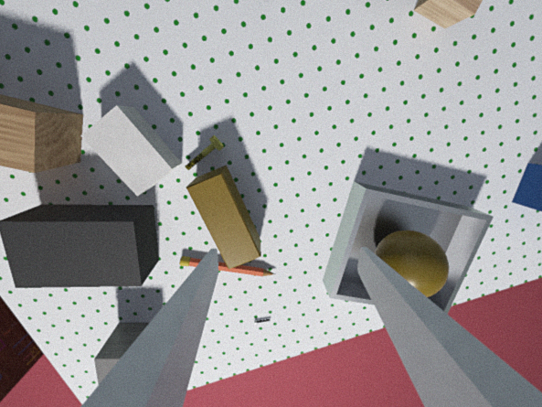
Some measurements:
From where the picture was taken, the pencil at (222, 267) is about 28.7 centimetres away.
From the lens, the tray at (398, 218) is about 28.9 centimetres away.
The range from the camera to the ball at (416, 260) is 23.8 centimetres.
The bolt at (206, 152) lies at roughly 25.0 centimetres from the camera.
